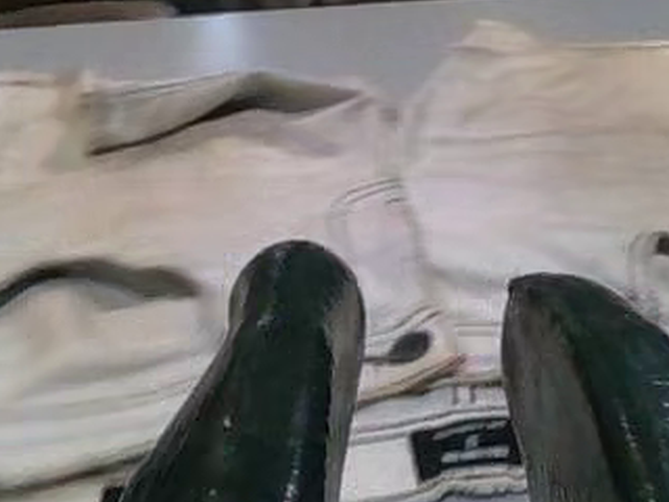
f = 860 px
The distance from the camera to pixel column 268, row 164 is 48.4 centimetres.
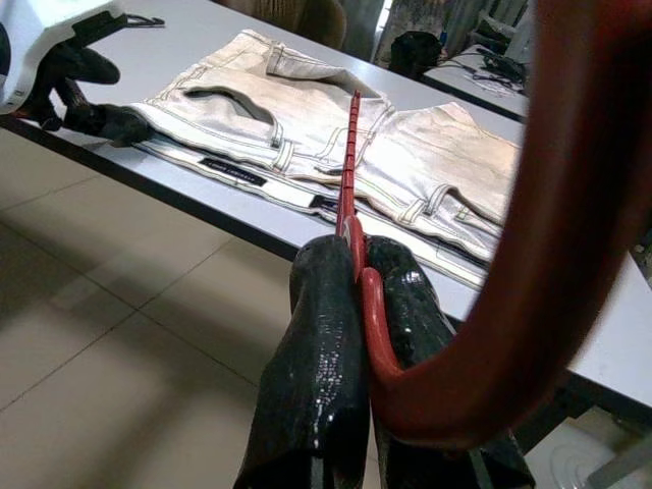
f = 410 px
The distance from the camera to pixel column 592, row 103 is 3.5 centimetres.
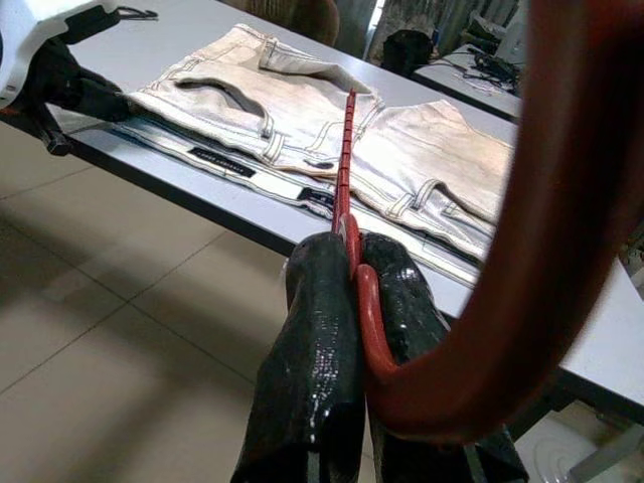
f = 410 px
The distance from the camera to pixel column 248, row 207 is 31.7 centimetres.
